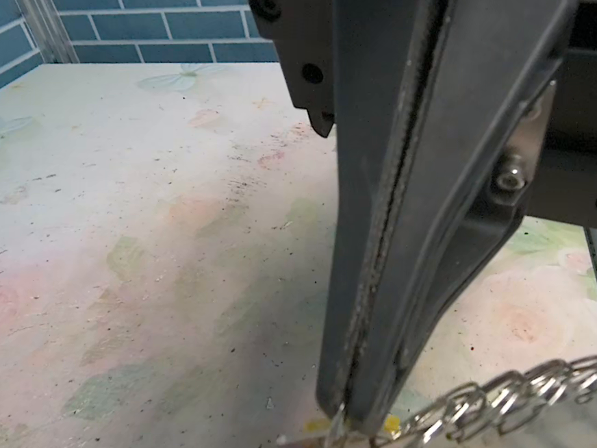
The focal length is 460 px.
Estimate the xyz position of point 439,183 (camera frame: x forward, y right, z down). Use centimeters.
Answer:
(7.4, 2.3, -0.6)

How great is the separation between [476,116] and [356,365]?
0.042m

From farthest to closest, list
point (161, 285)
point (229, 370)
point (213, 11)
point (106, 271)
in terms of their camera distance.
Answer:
1. point (213, 11)
2. point (106, 271)
3. point (161, 285)
4. point (229, 370)

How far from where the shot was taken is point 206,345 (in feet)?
0.937

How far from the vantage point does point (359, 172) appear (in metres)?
0.077

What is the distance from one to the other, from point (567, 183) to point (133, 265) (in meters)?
0.314

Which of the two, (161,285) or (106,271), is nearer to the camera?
(161,285)

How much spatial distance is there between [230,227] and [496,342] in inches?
8.52

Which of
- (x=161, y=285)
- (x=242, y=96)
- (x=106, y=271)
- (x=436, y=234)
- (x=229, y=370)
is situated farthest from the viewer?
(x=242, y=96)

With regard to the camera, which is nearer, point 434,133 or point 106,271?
point 434,133

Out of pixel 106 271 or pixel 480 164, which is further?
pixel 106 271

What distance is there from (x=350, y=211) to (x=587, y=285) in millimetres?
264

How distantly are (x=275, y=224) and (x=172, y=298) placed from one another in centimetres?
9.4

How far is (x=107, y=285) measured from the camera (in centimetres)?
34.5

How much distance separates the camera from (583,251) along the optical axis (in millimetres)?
295

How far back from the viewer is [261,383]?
0.844 feet

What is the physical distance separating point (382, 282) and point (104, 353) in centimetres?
26.8

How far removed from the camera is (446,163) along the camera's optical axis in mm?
74

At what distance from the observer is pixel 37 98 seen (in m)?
0.650

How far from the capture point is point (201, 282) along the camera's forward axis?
1.085ft

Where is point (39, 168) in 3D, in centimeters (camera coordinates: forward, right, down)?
(50.1, -25.4, -4.8)

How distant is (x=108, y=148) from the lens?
51.3cm

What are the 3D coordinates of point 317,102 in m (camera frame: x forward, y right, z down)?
(0.126, 0.006, -0.029)
